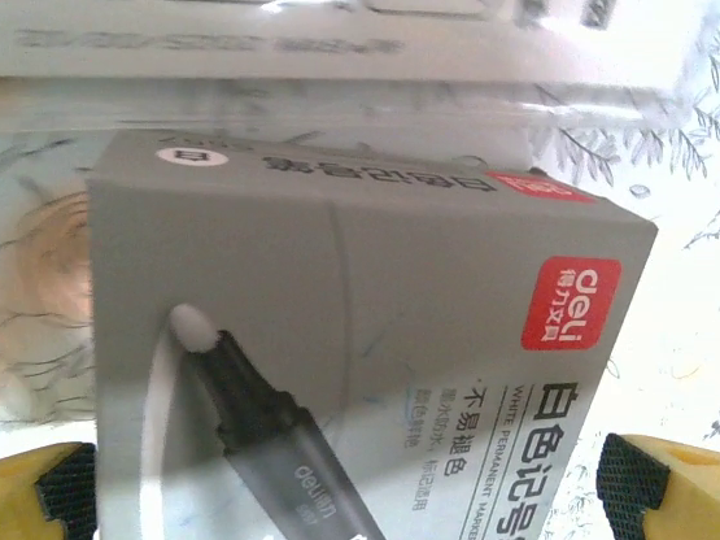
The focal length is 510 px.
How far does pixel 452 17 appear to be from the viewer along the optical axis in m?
0.091

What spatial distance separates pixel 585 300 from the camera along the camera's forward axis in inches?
3.07

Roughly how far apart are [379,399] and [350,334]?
0.013 meters

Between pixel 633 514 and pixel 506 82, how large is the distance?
8.1 centimetres

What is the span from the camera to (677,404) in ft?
0.514

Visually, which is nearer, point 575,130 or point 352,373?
point 352,373

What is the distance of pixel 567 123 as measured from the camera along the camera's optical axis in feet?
0.353

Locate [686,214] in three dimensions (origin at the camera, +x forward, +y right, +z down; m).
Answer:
(0.128, 0.082, -0.014)

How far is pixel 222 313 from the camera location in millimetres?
62

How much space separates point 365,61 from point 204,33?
0.090 ft

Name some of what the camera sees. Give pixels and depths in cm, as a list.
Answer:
- box (367, 335): 7.0 cm

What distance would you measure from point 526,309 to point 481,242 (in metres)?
0.014

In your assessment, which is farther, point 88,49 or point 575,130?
point 575,130

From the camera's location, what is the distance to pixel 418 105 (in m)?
0.096

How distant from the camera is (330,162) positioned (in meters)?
0.079

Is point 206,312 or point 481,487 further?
point 481,487

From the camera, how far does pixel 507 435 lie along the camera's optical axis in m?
0.087

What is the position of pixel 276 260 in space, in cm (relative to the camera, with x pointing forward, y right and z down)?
(6.1, -1.0, -0.1)
